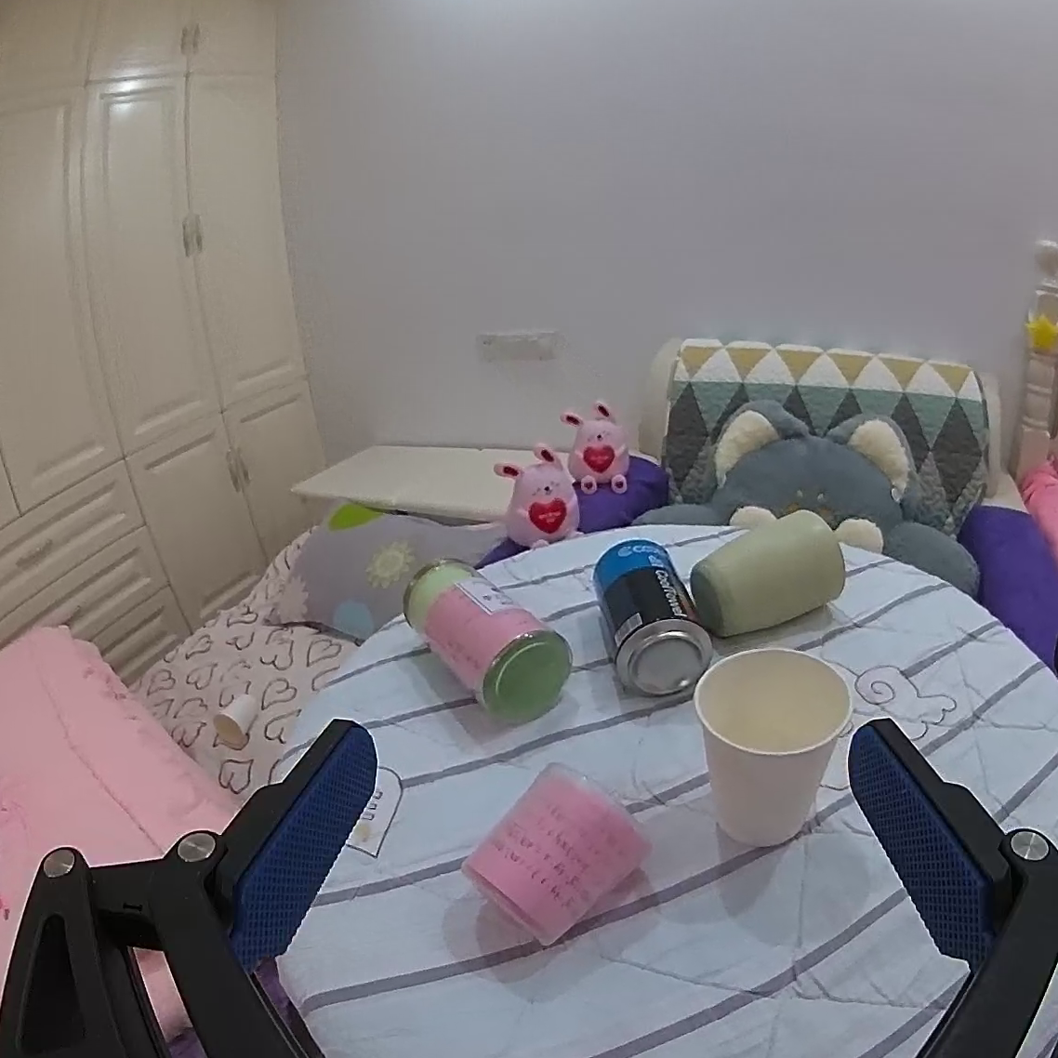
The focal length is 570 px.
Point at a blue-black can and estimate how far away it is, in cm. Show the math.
Location: (659, 641)
Edge pixels: (605, 632), (693, 604)
Size in pixels = sqrt((693 - 605)**2 + (632 - 604)**2) = 92 px
Physical size ~ 6.1 cm
Depth = focal length * physical size / size in pixels = 570 * 6.1 / 92 = 37.8 cm
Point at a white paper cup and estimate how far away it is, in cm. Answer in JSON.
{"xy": [773, 708], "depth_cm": 27.8}
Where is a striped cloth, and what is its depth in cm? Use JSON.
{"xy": [742, 1002], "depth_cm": 18.8}
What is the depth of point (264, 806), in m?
0.074
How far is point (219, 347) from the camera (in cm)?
148.6
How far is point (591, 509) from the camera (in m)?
0.965
